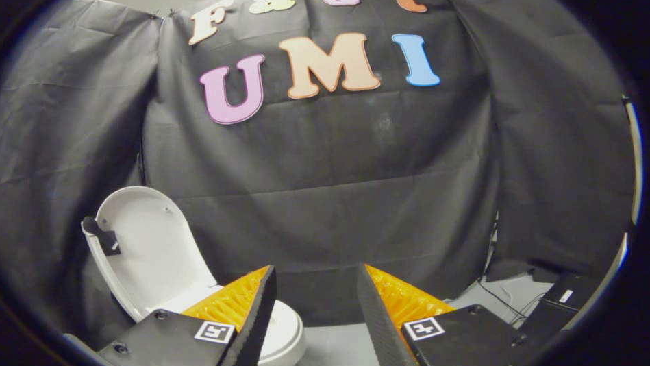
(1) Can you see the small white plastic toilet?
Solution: yes
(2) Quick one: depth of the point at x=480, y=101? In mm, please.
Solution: 761 millimetres
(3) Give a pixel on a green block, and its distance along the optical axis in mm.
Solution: not visible
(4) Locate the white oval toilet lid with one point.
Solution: x=150, y=255
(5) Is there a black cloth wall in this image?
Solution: yes
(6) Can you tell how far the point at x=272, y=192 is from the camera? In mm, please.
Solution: 813 millimetres
